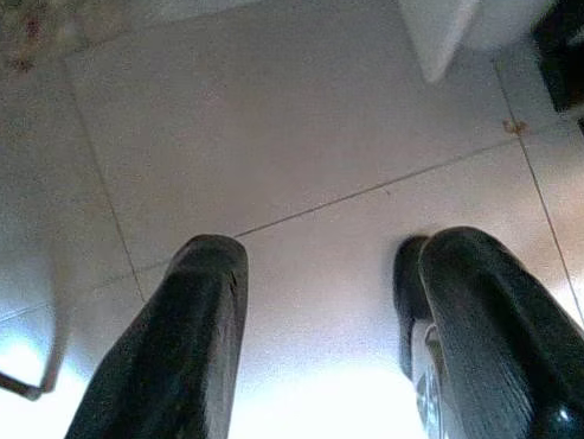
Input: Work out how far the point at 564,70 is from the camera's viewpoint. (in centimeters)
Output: 55.4
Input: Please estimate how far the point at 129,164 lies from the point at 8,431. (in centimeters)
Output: 39.3
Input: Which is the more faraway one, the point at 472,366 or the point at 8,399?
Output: point at 8,399
